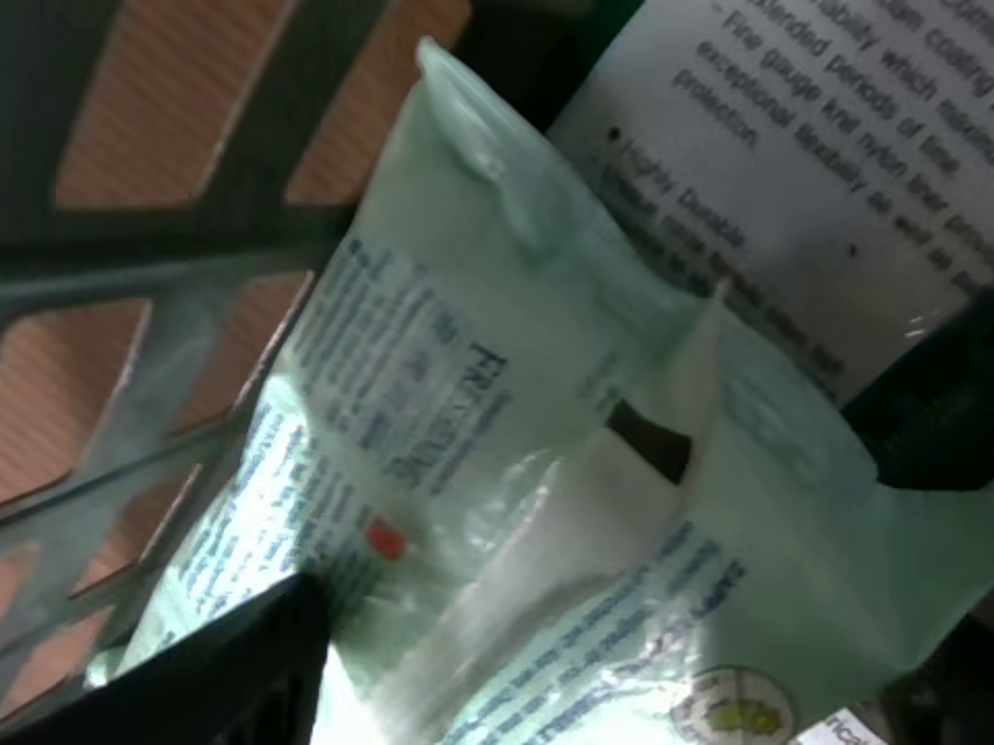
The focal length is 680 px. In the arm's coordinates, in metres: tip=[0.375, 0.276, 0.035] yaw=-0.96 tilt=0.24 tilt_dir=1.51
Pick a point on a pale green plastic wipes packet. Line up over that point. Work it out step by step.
Pale green plastic wipes packet: at (593, 601)
Going straight down, the gripper lands at: (584, 611)
Gap right in the picture ~ 0.006 m
Gap up in the picture ~ 0.019 m
Picture right, in the arm's axes = (cos(yaw), sin(yaw)) = (cos(-0.96), sin(-0.96)) = (0.574, -0.819)
Picture up, in the arm's axes = (-sin(yaw), cos(yaw)) = (0.819, 0.574)
Move = gap right * picture right + gap up * picture up = 0.006 * (0.574, -0.819) + 0.019 * (0.819, 0.574) = (0.019, 0.006) m
New position = tip + move = (0.375, 0.276) + (0.019, 0.006) = (0.394, 0.282) m
Length of the move = sqrt(0.019**2 + 0.006**2) = 0.01992 m
Lined up to begin with (within 0.02 m)? 0.01992 < 0.02, so yes
